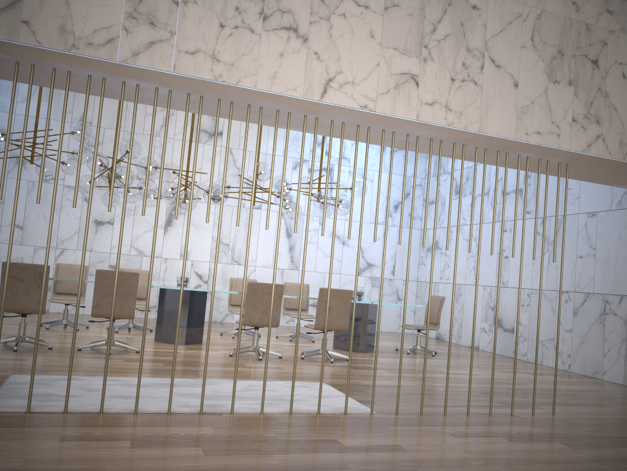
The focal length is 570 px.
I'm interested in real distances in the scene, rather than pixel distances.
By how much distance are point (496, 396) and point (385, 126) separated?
10.8ft

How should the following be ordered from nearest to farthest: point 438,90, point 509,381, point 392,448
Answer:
point 392,448 < point 438,90 < point 509,381

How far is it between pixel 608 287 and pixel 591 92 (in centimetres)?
404

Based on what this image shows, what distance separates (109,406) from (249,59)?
9.21ft

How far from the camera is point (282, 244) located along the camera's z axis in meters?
12.7

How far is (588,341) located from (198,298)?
591cm

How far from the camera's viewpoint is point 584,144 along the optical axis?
211 inches

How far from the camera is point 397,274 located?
13541 millimetres

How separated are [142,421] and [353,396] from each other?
86.9 inches

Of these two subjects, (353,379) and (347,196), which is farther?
(347,196)

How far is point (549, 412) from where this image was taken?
5.58m

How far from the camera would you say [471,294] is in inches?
456

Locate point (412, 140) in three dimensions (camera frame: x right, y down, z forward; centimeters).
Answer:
(94, -91, 545)

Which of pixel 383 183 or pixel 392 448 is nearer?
pixel 392 448

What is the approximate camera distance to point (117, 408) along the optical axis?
14.0 ft

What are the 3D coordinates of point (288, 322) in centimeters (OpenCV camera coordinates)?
(-56, 193, 1262)

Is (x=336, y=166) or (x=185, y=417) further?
(x=336, y=166)

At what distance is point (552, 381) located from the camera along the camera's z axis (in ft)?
25.2

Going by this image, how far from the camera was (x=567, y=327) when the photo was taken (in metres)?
9.04

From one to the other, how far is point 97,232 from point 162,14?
8118 millimetres

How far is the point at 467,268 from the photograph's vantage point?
38.8 ft

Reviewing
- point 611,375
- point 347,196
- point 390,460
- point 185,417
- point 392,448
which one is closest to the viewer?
point 390,460

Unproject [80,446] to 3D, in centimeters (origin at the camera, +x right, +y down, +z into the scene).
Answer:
(-138, 125, 339)
